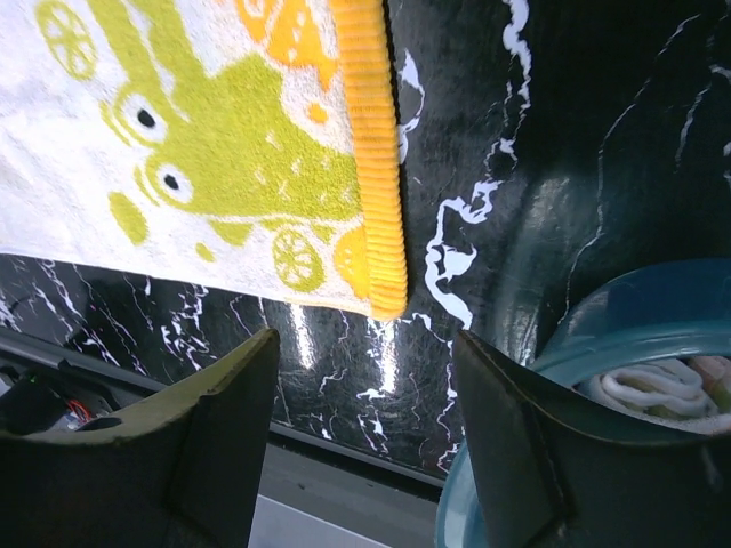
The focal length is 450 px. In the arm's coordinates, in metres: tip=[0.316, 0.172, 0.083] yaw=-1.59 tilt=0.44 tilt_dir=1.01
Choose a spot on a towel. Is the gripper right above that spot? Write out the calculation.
Towel: pixel (197, 142)
Going straight down, the gripper lands at: (427, 229)
Gap right in the image ≈ -0.119 m
Gap up in the image ≈ 0.028 m
Image right, in the arm's axes = (cos(yaw), sin(yaw)) = (cos(-1.59), sin(-1.59)) = (-0.019, -1.000)
Image up, in the arm's axes = (-sin(yaw), cos(yaw)) = (1.000, -0.019)
Move = gap right × image right + gap up × image up = -0.119 × (-0.019, -1.000) + 0.028 × (1.000, -0.019) = (0.030, 0.118) m
Target = tip + move = (0.316, 0.172) + (0.030, 0.118) = (0.346, 0.290) m
Distance to move = √(0.030² + 0.118²) = 0.122 m
Lined up (within 0.02 m)? 0.122 ≥ 0.02, so no
